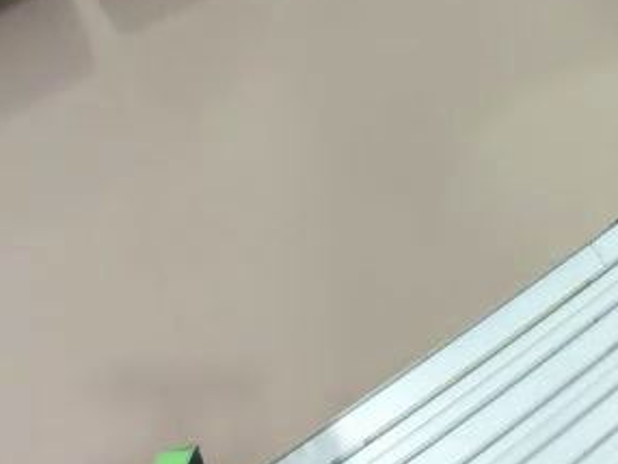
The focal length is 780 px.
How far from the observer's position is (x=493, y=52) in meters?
0.526

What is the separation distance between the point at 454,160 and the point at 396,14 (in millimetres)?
110

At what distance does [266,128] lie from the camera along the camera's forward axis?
1.629ft

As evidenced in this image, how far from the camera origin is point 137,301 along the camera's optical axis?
469 millimetres

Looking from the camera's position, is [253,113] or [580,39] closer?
[253,113]

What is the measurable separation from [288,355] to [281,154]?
0.413 ft

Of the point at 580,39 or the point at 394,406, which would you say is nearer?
the point at 580,39

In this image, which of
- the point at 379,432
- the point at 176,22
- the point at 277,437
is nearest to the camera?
the point at 277,437

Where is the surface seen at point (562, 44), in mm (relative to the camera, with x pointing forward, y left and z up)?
(534, -182, 137)

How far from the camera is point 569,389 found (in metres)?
0.632

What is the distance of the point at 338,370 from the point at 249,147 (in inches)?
5.89

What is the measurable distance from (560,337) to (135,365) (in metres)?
0.365

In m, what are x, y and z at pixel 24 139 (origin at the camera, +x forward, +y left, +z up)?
(0.476, 0.182, 0.058)

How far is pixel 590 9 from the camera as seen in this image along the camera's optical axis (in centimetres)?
54.3

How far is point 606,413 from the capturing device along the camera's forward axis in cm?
63.2

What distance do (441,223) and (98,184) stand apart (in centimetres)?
22.0

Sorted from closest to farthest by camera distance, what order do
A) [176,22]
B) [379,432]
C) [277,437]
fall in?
[277,437] → [176,22] → [379,432]

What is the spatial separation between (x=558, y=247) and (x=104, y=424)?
1.034ft

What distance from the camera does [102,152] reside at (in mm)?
481

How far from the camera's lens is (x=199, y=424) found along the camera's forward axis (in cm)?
46.1

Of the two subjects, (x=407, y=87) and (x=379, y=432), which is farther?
(x=379, y=432)

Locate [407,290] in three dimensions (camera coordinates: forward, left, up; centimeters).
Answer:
(49.0, -6.2, -3.7)

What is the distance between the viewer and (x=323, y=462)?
60.1 cm
